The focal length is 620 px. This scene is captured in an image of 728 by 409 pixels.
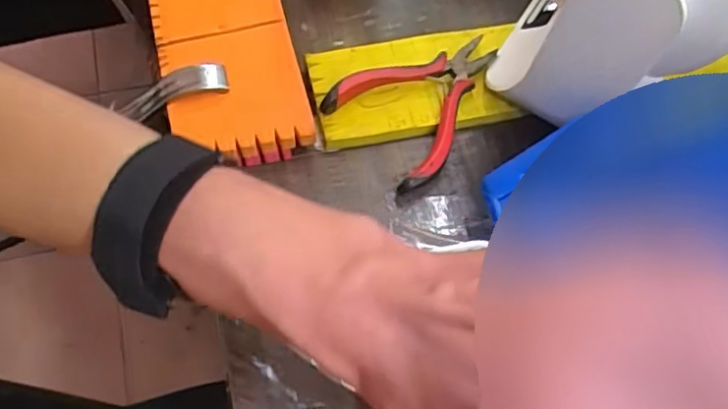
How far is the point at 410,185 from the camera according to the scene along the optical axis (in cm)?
36.2

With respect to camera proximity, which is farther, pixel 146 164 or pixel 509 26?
pixel 509 26

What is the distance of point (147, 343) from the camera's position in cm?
101.4

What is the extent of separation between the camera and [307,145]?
0.371 metres

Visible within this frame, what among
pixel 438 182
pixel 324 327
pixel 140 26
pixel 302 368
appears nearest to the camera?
pixel 324 327

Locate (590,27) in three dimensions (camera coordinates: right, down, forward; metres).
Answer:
(0.106, -0.083, 0.289)

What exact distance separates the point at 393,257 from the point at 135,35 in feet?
2.107

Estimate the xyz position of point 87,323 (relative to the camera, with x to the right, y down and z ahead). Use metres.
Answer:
(-0.442, 0.192, 0.993)

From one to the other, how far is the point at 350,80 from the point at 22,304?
83.9 cm

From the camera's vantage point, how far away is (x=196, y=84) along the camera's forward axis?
369 millimetres

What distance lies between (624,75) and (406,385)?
200mm

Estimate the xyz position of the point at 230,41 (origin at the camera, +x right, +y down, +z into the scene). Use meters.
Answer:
(-0.084, -0.102, 0.395)

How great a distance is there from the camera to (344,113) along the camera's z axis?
1.256ft

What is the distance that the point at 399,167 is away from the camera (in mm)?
381

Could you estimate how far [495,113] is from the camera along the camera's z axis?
389 mm

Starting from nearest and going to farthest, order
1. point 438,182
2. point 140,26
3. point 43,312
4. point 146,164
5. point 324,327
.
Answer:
point 324,327
point 146,164
point 438,182
point 140,26
point 43,312

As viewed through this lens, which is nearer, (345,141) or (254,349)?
(254,349)

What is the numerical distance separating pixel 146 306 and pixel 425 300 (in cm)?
11.1

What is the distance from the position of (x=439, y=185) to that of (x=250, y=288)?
191 millimetres

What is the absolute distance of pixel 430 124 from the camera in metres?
0.388

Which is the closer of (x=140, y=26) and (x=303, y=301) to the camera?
(x=303, y=301)

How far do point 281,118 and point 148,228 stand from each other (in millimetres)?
163

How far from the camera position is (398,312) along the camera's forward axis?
19.7 centimetres
